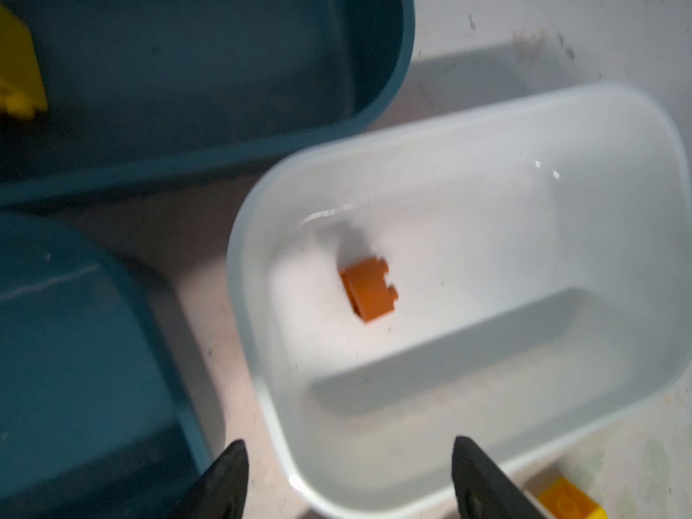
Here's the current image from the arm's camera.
### Which one is closer to the lens, the small brown brick near [369, 290] or point [308, 363], in this image?
The small brown brick near [369, 290].

### Guess how far point [240, 20] is from the lens. Answer in cm. A rough figure will do.
18 cm.

### Would you say the white tub near [686, 188] lies more than 11 cm from where the camera is? (Y/N)
Y.

### Depth of point [137, 249] from the viewer, in cm? A rough figure will do.
17 cm.

### Find the depth of point [518, 187]. Answer in cm. A rough figure will do.
21 cm.

